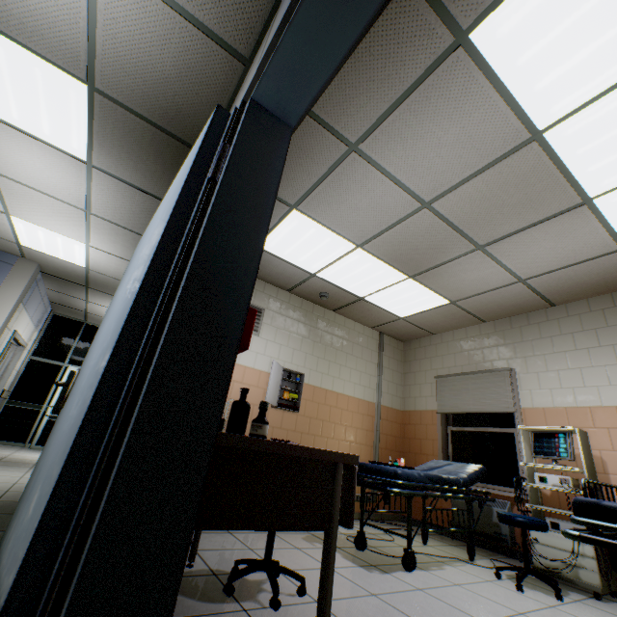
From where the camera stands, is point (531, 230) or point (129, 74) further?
point (531, 230)

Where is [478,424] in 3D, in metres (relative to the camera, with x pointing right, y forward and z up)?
(2.78, 5.04, -1.90)

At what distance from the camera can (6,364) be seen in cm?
685

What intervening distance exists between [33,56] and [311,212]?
2.59 meters

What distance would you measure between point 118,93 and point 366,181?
227 centimetres

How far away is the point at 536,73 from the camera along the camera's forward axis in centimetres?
204

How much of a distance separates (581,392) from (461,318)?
6.10 feet

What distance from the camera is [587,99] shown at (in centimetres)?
213

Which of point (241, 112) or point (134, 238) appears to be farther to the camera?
point (134, 238)

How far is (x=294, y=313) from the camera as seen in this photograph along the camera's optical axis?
5312 millimetres

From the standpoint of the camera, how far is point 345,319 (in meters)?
5.96

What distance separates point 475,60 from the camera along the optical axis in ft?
6.66

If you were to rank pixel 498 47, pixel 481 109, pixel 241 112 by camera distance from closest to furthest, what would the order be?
1. pixel 241 112
2. pixel 498 47
3. pixel 481 109

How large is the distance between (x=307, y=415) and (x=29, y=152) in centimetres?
476

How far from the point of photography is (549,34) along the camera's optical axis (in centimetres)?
185

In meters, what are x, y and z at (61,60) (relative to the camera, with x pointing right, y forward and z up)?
(-1.92, 2.39, 1.92)

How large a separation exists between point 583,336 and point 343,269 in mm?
3357

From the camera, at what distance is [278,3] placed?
75.3 inches

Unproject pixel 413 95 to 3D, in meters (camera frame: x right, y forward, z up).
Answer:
(0.77, 2.26, 1.56)

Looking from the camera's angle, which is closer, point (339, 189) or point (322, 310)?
point (339, 189)

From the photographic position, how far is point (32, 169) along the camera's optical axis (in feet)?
11.6

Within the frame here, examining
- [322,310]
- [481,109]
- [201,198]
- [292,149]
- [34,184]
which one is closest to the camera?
[201,198]

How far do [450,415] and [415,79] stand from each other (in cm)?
513
